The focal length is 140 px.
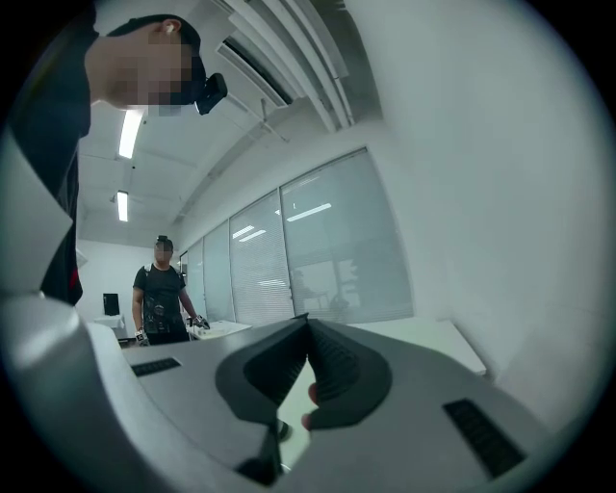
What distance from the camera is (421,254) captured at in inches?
34.50

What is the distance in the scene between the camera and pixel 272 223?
5.155 ft

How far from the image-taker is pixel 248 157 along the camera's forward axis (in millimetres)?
2043

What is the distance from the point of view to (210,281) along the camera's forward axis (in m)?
2.182

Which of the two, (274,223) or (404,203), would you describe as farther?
(274,223)

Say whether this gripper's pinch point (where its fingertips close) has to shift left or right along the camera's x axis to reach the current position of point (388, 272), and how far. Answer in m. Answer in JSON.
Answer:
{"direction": "right", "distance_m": 0.594}

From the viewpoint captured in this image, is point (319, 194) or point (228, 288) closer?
point (319, 194)

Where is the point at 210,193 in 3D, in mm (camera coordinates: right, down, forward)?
(-2073, -1113, 2608)

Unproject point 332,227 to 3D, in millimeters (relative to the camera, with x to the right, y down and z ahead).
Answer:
(204, -158, 1237)

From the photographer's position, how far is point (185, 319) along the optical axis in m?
2.016

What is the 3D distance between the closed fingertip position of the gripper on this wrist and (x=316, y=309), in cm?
122.6

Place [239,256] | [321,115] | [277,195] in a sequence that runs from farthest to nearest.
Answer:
[239,256], [277,195], [321,115]

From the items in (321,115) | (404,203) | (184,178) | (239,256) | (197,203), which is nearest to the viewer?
(404,203)

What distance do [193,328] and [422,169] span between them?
271.3cm

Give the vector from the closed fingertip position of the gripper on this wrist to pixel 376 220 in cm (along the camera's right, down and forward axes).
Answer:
(53.7, -25.6, 95.8)

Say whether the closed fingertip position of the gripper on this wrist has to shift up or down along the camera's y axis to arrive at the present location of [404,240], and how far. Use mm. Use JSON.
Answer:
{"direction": "up", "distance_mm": 95}

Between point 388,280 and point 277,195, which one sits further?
point 277,195

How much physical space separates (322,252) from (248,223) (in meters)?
1.108

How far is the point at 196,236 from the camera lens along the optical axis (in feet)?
8.840

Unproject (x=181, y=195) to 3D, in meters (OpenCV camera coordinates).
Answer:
(-2.871, -1.127, 2.548)

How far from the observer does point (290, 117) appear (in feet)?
5.594

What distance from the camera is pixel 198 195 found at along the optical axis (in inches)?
113.01

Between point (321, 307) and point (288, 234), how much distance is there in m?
0.770

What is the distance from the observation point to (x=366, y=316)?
1.020 meters

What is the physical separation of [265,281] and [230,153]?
2.264m

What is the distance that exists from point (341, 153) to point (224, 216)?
1.940 metres

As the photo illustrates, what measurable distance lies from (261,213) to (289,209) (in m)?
0.428
